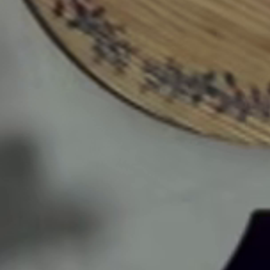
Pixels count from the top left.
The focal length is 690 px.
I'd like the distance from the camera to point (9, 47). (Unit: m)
around 0.354 metres
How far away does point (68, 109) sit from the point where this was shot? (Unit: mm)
around 360 millimetres
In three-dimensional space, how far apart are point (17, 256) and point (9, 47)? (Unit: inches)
around 4.3 inches
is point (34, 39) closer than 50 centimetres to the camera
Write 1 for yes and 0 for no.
1
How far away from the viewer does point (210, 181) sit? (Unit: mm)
around 369 millimetres
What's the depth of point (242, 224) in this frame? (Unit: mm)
around 372 millimetres
